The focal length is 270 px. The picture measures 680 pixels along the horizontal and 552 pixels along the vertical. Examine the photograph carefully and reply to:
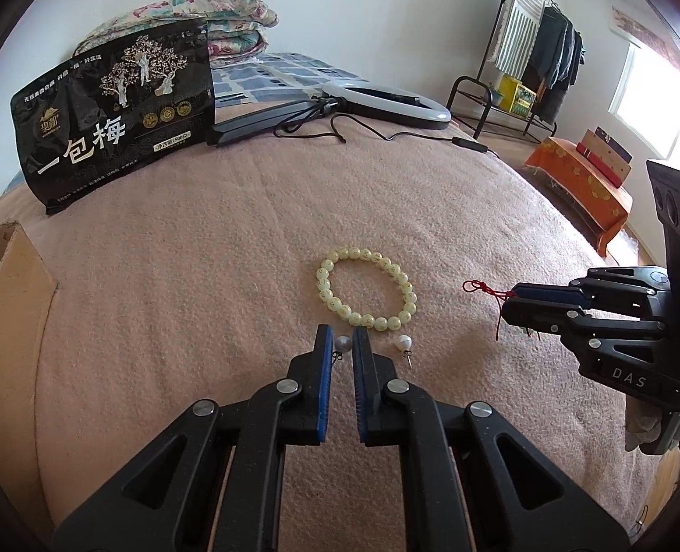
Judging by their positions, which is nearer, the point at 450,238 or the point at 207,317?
the point at 207,317

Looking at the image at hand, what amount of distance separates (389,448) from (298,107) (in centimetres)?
35.8

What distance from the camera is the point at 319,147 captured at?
0.275 m

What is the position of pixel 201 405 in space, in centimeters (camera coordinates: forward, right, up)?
(6.7, -4.1, -3.9)

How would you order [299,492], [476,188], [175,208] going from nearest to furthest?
[299,492]
[175,208]
[476,188]

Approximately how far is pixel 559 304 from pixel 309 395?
0.474 feet

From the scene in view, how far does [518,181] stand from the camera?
334 millimetres

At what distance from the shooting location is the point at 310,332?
0.462ft

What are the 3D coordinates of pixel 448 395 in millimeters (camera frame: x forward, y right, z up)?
(127, 58, -65)

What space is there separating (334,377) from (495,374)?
0.098 metres

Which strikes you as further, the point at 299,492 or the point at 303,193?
the point at 303,193

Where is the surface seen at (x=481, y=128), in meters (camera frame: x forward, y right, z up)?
(1.383, 0.918, 0.947)

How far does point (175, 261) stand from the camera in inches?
6.03

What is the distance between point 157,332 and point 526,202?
1.321 ft

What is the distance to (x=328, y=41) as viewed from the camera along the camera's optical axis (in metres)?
1.087

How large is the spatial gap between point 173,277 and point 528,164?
5.826 feet

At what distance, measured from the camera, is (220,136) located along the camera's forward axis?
234mm

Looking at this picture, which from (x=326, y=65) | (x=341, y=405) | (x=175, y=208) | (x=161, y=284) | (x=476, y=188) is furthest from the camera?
(x=326, y=65)

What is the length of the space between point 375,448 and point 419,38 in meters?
2.040

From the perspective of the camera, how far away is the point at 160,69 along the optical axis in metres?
0.165

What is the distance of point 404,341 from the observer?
0.463 ft

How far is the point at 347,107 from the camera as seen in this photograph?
1.199ft

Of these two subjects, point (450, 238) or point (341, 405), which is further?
point (450, 238)
